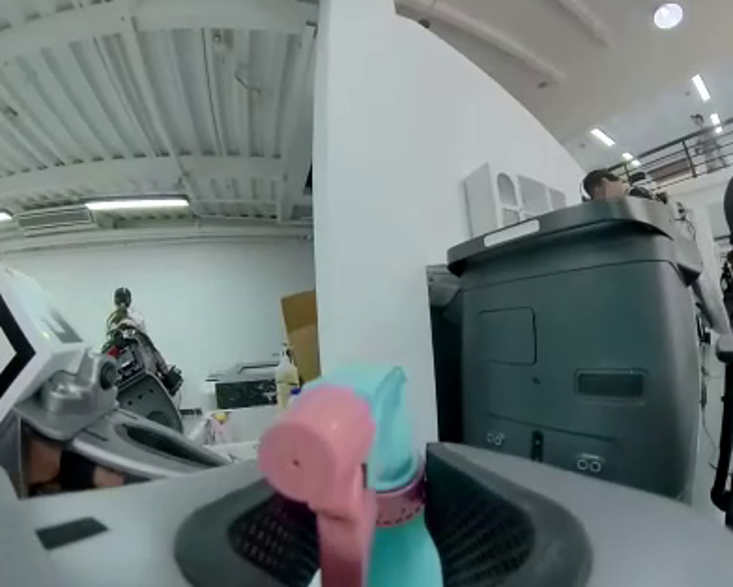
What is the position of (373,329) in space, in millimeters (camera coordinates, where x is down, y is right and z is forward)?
(79, 14, 606)

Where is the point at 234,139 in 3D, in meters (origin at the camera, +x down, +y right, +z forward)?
(-1.443, -1.257, 2.370)

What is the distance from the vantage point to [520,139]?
2.19 m

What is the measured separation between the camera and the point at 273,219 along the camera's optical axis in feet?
12.85

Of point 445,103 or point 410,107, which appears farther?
point 445,103

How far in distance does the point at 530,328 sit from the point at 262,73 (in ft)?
7.43

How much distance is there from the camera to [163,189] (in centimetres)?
279.4

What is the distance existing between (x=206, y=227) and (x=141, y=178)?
4.086ft

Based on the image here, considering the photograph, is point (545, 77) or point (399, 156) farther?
point (545, 77)

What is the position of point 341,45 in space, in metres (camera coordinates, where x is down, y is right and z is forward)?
(-0.710, -0.086, 0.661)

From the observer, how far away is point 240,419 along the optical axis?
3.488ft

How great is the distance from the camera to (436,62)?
2.04 metres

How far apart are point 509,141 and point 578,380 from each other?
2.43 meters

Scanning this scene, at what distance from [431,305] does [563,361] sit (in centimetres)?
56.8

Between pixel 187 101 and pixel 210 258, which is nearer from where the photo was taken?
pixel 187 101

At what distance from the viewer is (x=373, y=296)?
2.013 ft

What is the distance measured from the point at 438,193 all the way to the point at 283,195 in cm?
205.0

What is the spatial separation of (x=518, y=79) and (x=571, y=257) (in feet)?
20.91

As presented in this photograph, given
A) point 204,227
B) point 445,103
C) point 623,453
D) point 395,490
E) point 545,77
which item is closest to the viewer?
point 395,490

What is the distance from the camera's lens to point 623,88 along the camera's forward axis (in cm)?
322.4

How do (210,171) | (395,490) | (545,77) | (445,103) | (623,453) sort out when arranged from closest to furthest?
(395,490), (623,453), (445,103), (210,171), (545,77)

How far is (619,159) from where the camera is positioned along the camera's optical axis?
4.01 m

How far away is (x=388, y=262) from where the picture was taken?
2.081ft
